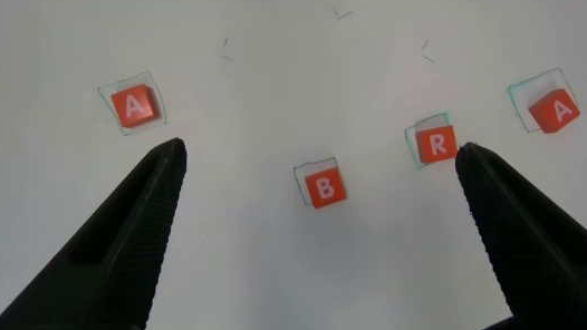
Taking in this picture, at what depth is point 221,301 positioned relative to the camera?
12.92 inches

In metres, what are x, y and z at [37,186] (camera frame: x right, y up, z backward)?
(-0.231, -0.020, -0.319)

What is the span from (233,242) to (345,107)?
0.160 meters

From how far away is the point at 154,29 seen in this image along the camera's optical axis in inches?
12.71

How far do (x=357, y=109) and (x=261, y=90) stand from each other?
0.090m

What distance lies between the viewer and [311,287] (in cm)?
33.2

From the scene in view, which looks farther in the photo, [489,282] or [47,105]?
[489,282]

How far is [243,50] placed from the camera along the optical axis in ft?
1.072

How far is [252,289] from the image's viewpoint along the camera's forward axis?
329mm

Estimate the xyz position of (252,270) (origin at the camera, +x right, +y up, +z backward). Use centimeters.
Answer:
(-3.7, -9.7, -32.9)

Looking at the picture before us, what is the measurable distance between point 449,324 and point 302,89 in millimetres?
260

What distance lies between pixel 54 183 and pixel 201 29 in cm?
19.2

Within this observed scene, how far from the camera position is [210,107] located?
32.6 centimetres

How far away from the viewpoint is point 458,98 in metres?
0.337

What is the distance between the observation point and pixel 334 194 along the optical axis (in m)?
0.318

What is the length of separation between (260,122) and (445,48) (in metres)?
0.185

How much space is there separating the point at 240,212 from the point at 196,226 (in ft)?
0.137

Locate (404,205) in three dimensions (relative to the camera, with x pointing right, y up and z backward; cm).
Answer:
(10.3, -3.8, -33.6)

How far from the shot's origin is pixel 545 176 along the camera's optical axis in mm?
343
